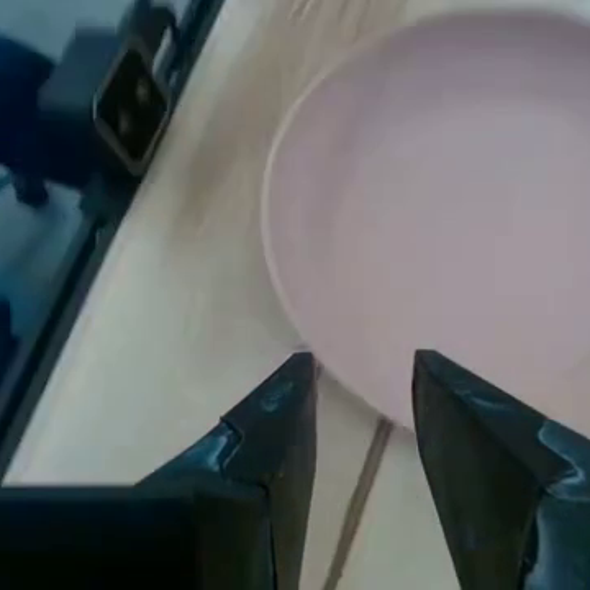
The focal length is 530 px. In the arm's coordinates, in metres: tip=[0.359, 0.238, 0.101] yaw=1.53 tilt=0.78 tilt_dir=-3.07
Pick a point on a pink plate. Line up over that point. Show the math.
Pink plate: pixel (528, 220)
Spot straight below the gripper: (366, 449)
Error right in the picture ≈ 0.073 m
Error up in the picture ≈ 0.094 m
Picture right, in the arm's axes = (cos(yaw), sin(yaw)) = (cos(1.53), sin(1.53)) = (0.041, 0.999)
Picture up, in the arm's axes = (-sin(yaw), cos(yaw)) = (-0.999, 0.041)
Move = error right × picture right + error up × picture up = 0.073 × (0.041, 0.999) + 0.094 × (-0.999, 0.041) = (-0.091, 0.077) m
New position = tip + move = (0.359, 0.238) + (-0.091, 0.077) = (0.268, 0.315) m
Distance to move = √((-0.091)² + 0.077²) = 0.119 m
Lined up before the move (within 0.02 m)? 0.119 ≥ 0.02, so no
